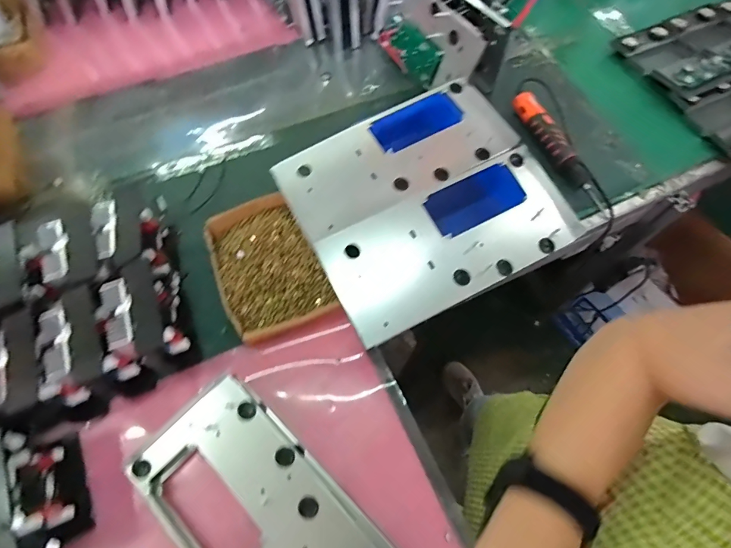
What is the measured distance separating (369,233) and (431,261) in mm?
101

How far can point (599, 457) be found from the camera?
262mm

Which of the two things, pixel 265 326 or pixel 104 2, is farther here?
pixel 104 2

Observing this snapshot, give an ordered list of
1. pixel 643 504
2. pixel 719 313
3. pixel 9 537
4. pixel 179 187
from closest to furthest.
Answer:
1. pixel 719 313
2. pixel 643 504
3. pixel 9 537
4. pixel 179 187

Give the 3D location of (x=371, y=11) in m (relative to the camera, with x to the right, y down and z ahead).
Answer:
(0.013, -0.584, 0.894)

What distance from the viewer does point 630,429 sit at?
26.8cm

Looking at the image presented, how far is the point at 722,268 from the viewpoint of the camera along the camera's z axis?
1065 millimetres

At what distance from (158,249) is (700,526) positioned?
27.39 inches

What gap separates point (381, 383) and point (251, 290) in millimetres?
249

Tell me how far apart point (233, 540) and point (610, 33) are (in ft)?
4.12

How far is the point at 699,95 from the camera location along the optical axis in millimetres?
821

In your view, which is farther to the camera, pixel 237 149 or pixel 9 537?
pixel 237 149

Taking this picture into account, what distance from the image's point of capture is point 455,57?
78.4 centimetres

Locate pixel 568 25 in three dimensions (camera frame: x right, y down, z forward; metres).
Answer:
(0.486, -0.593, 0.963)

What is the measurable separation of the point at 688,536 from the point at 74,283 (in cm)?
67.1

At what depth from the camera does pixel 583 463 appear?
26.2cm

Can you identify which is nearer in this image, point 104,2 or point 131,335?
point 131,335

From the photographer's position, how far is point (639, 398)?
27.7 centimetres

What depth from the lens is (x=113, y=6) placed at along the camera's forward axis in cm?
96.8

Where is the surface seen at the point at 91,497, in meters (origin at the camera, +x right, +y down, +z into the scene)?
(-0.376, 0.308, 0.554)

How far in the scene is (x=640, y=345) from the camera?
28.9cm

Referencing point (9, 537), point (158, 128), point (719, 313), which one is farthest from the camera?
point (158, 128)

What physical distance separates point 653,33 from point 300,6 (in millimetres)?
799
